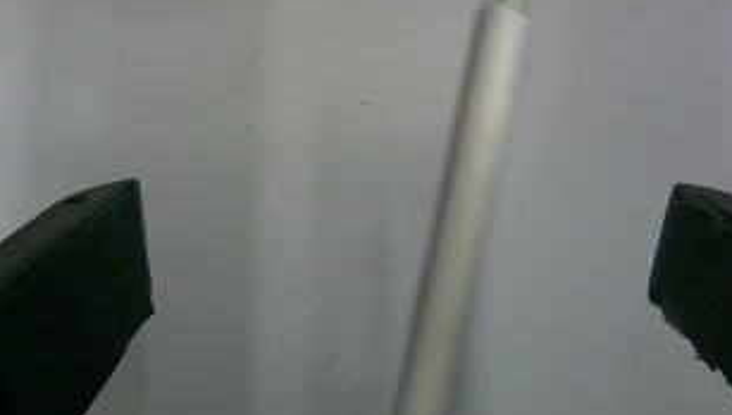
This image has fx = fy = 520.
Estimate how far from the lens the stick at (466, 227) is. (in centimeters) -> Looks like 15.6 centimeters.
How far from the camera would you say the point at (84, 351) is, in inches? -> Somewhere near 2.9 inches.
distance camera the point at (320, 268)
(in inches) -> That's 6.4 inches.
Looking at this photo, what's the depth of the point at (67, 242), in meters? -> Roughly 0.070 meters.
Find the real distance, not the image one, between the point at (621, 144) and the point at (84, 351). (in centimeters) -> That's roughly 15.6 centimeters.
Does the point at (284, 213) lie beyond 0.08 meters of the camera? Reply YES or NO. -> YES
